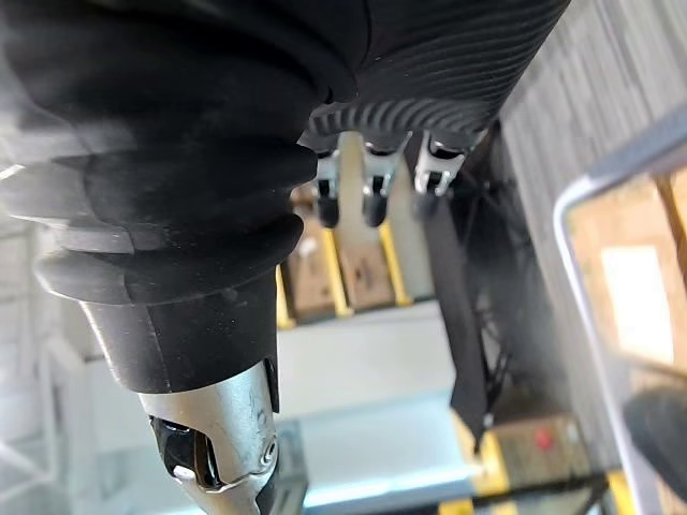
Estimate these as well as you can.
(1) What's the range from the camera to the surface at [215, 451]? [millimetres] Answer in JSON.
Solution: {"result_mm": 85}
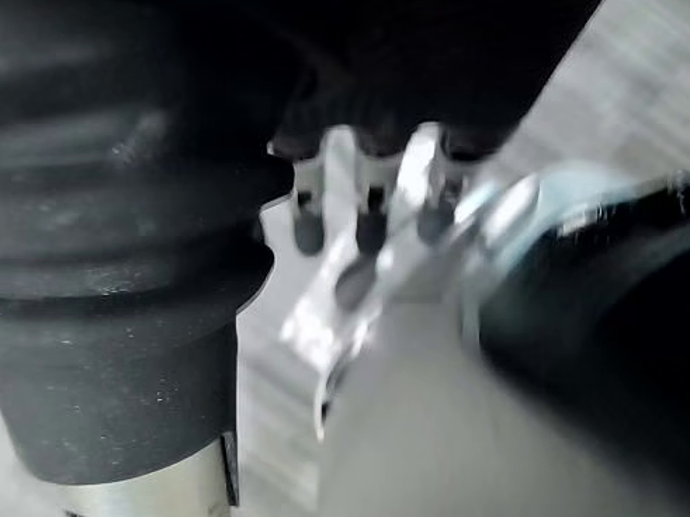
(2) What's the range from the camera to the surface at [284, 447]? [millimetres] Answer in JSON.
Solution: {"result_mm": 598}
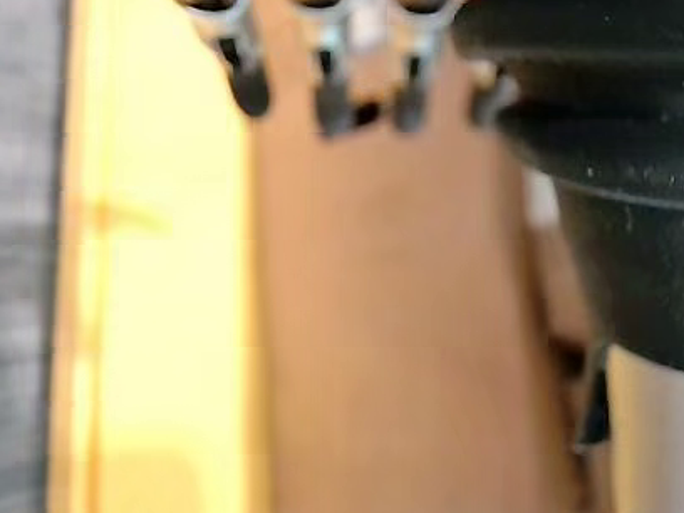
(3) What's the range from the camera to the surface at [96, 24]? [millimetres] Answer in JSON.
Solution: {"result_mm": 419}
